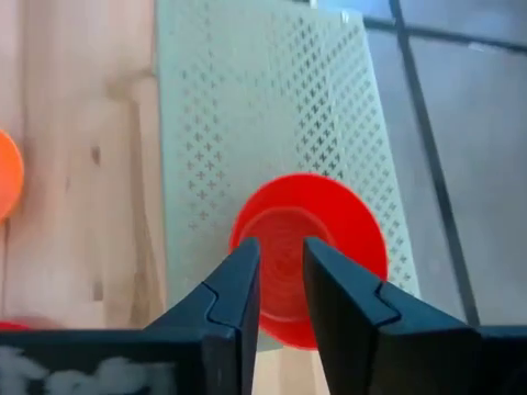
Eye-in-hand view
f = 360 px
### What is the Euclidean distance from the gripper fingertips to the perforated stand located at (268, 121)? Use inches.
8.8 inches

### How far must you still advance to be level with the red bowl located at (282, 244)? Use inches.
6.2 inches

### So if I just push forward from here, do I pass within 2 inches of the red bowl located at (282, 244)? Yes or no?
No

